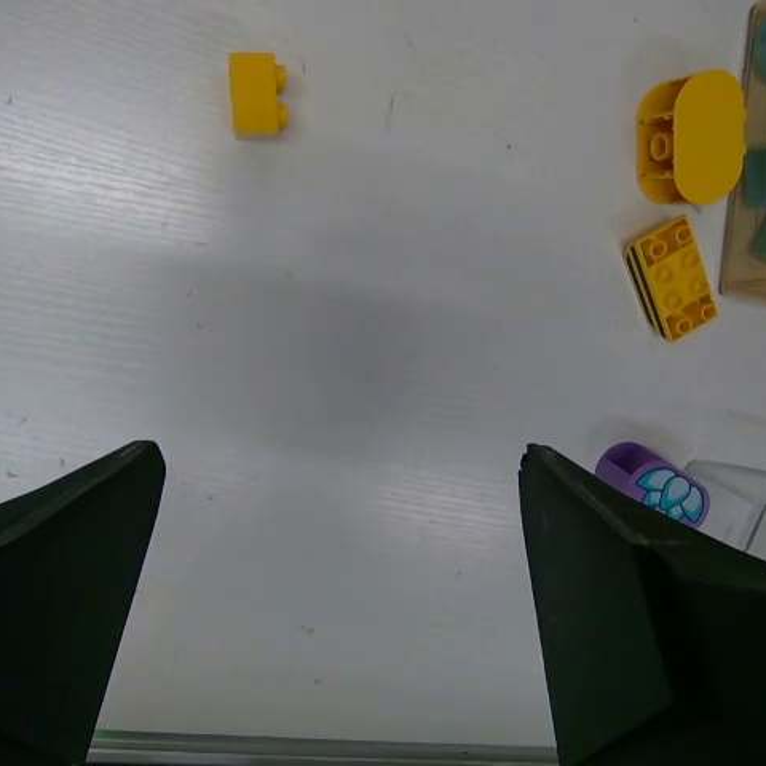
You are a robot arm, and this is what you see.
If a cursor that belongs on the rounded yellow lego at column 693, row 136 sat on the small yellow lego at column 259, row 93 instead, which way would it be off, right or left?
Left

From the camera's view, which way should the rounded yellow lego at column 693, row 136 be slid if it is meant to get closer to the small yellow lego at column 259, row 93 sideways: right or left?
Left

A curtain is lowered over the photo from its top edge. Which of the rounded purple lego at column 648, row 482 or the small yellow lego at column 259, row 93 gets covered first?
The small yellow lego

With col = int(2 * x / width), which index would the flat yellow lego at column 672, row 278 get, column 0 or column 1?
Column 1

